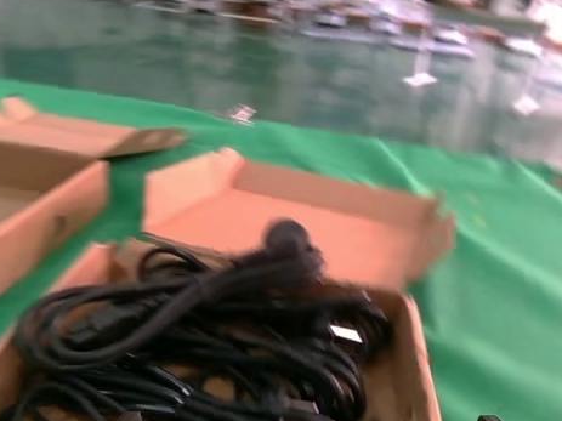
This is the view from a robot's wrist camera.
How distant is the surface at column 221, row 290 from the surface at column 283, row 28? [m] Answer in JSON.
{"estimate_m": 5.10}
Of the surface at column 396, row 245 and the surface at column 189, row 143, which is a longer way from the camera? Answer in JSON.
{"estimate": "surface at column 189, row 143"}
How far from the camera would you say the surface at column 189, row 97 is? [m] Answer in JSON.
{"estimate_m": 3.25}
Compute the depth of the surface at column 283, row 28 in camera coordinates. [m] Answer in JSON.
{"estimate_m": 5.05}
Is the surface at column 221, row 290 or is the surface at column 545, row 78 the farther one from the camera? Answer in JSON.
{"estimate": "surface at column 545, row 78"}
How far would I have to move to get from the surface at column 189, row 143 to the surface at column 396, row 245 in a straight line? [m] Answer in JSON.
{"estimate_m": 0.36}
How far is the surface at column 189, row 97 away from the surface at column 545, row 78? [m] Answer in JSON.
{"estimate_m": 2.93}
